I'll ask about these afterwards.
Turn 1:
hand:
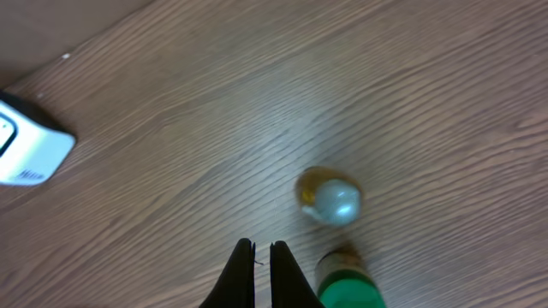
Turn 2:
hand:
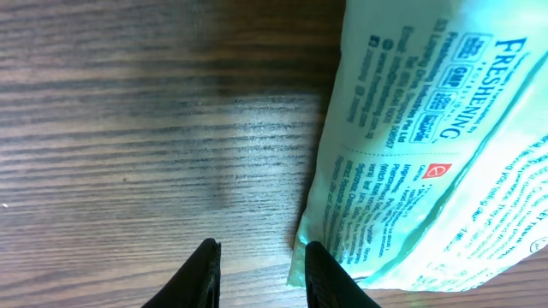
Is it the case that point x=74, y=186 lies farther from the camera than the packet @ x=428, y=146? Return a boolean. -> true
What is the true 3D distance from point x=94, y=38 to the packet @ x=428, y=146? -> roughly 92 millimetres
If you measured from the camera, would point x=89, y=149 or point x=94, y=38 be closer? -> point x=94, y=38
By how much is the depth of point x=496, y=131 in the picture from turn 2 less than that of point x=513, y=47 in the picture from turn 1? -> 256 millimetres
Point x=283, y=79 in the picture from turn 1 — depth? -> roughly 365 millimetres
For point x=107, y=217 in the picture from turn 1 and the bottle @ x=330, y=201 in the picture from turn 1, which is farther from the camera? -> point x=107, y=217 in the picture from turn 1
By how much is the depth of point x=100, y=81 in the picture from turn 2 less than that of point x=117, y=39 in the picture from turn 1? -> 323 millimetres
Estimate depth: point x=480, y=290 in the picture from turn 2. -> roughly 149 millimetres
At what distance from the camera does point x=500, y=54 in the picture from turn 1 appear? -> roughly 333 millimetres
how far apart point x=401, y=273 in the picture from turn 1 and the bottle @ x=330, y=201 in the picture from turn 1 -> roughly 222 millimetres
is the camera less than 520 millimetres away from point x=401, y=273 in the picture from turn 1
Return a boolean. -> true
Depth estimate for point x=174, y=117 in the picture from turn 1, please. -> roughly 382 millimetres
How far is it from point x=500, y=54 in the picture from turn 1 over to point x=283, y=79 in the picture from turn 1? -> roughly 264 millimetres
